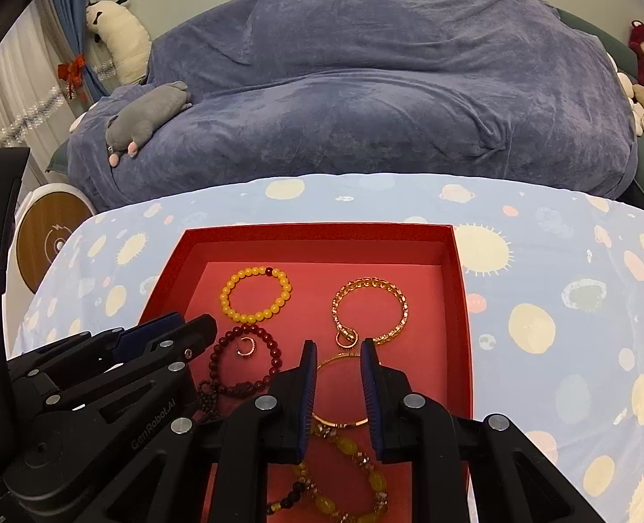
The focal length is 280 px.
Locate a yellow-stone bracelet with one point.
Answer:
(345, 486)

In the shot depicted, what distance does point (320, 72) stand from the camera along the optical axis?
0.87 meters

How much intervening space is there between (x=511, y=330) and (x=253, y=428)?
201 mm

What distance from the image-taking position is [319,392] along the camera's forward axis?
17.8 cm

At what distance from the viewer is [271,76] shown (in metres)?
0.94

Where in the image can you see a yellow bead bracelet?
(256, 295)

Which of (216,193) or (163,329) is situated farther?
(216,193)

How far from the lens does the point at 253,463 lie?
0.169ft

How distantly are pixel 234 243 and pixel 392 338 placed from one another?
16.2cm

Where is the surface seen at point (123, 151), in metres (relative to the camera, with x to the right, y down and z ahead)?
(-0.797, -0.452, 0.841)

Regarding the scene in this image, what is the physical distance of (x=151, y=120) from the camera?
83.0 centimetres

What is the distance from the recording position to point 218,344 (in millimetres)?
213

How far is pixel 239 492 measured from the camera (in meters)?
0.04

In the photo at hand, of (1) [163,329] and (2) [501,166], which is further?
(2) [501,166]

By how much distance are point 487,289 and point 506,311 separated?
2.7 cm

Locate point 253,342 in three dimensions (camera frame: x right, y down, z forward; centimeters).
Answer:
(-5.5, 6.3, 21.0)

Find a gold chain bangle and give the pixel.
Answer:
(371, 311)

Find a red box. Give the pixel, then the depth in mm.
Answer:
[459,302], 161 mm

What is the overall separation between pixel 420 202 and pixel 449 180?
6.1 cm

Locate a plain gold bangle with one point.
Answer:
(336, 391)

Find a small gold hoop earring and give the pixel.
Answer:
(246, 346)

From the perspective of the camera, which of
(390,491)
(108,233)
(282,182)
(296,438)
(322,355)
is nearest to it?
(296,438)

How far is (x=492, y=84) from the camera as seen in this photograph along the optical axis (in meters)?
0.65
